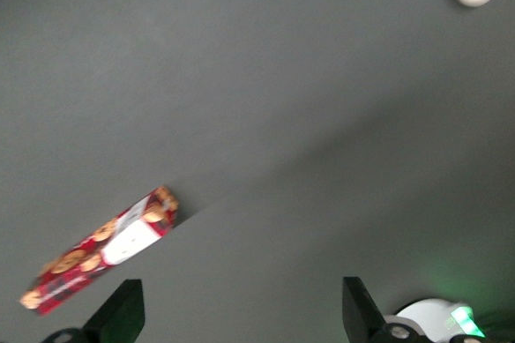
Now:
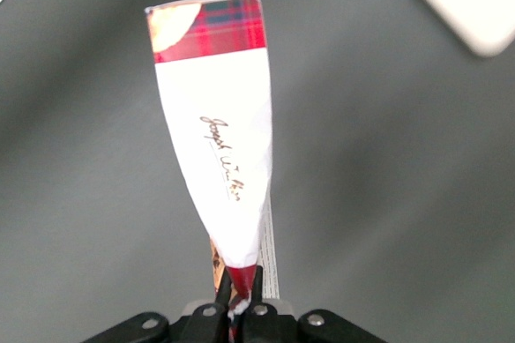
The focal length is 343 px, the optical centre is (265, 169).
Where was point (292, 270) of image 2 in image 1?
[238, 174]
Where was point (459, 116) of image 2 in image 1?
[430, 59]
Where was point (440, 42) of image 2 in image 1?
out of view
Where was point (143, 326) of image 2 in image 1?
on the gripper
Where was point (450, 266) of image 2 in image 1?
[385, 203]
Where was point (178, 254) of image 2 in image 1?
[128, 133]
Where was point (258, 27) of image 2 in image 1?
moved
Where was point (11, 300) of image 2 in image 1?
out of view
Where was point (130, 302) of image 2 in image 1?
[69, 173]
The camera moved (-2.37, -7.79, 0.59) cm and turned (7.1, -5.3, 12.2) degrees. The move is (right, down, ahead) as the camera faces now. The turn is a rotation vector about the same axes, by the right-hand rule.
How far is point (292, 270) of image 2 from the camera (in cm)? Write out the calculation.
Same point in image 1: (238, 174)
Lens distortion: small
With the camera's turn undone = (238, 174) rotated by (-7.1, 5.3, -12.2) degrees = (276, 219)
Shift in y = 219 - 270 = -51 px
Pixels from centre = 219 - 169 = 50 px
Depth = (focal length × move down - pixels from centre × move ahead) / shift = (343 × (-7.79) - 50 × 0.59) / (-51) = (-2671.97 - 29.5) / (-51) = -2701.47 / (-51) = 53.0 cm
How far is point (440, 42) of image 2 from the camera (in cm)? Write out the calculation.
Same point in image 1: out of view, so can't triangulate
Depth ≈ 47.7 cm
